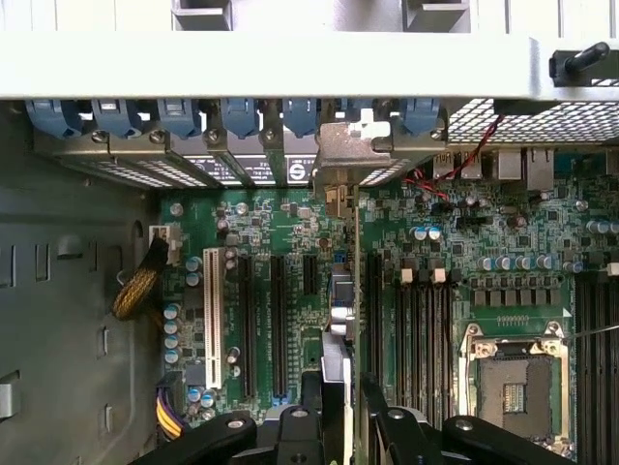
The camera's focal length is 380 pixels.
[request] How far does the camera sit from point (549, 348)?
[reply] About 9.8in.
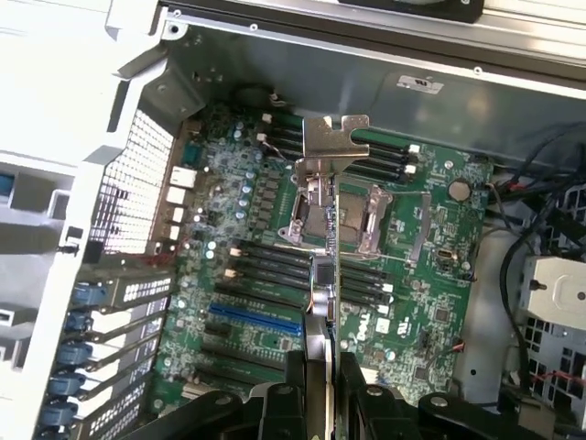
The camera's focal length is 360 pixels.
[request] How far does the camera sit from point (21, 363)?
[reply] About 13.6in.
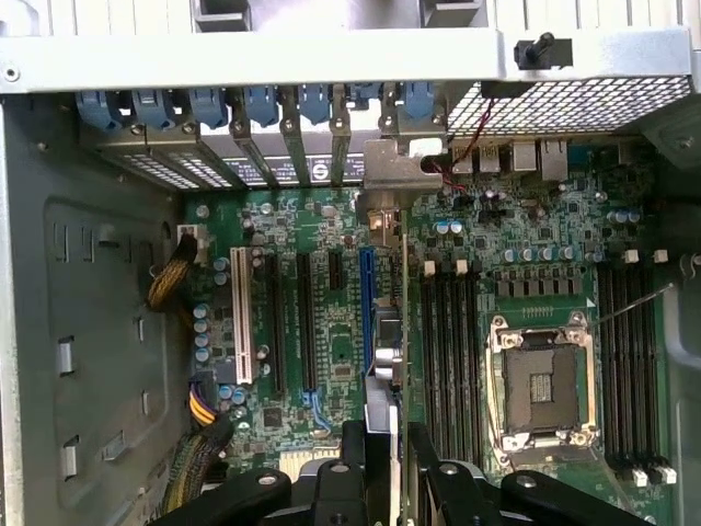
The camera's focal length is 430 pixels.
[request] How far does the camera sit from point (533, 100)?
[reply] About 7.3in.
